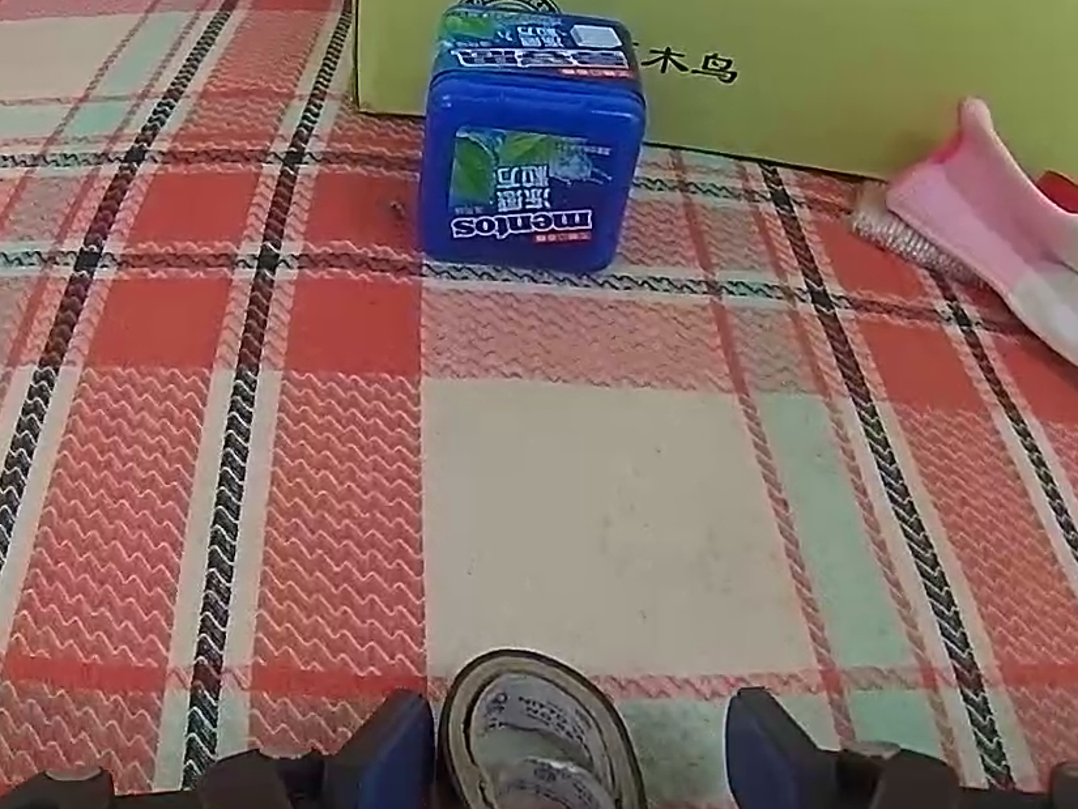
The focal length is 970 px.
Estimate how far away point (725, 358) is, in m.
0.247
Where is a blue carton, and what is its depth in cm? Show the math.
Pixel: (532, 133)
Endpoints: (423, 130), (639, 149)
Size in pixels = √((639 - 423)² + (149 - 130)²) = 217 px
True size ≈ 5.3 cm
Depth = focal length × true size / size in pixels = 970 × 5.3 / 217 = 23.7 cm
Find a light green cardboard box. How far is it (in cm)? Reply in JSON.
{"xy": [793, 39], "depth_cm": 27.8}
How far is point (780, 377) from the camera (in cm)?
24.5
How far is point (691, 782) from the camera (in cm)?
16.9
